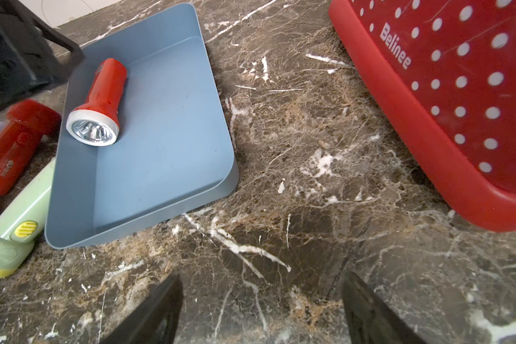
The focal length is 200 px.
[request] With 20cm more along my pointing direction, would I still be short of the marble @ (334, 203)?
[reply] nope
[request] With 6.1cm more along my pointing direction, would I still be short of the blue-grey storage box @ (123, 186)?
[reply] yep
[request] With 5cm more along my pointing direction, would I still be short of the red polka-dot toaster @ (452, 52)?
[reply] yep
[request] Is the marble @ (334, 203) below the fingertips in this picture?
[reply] Nope.
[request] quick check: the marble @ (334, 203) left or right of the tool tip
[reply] The answer is right.
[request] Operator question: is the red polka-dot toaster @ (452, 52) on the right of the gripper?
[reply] yep
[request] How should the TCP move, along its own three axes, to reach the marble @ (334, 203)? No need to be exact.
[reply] Shift 6cm right, 2cm down and 9cm forward.
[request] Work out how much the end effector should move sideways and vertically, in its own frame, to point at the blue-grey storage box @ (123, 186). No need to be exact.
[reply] It's 16cm left and 4cm down.
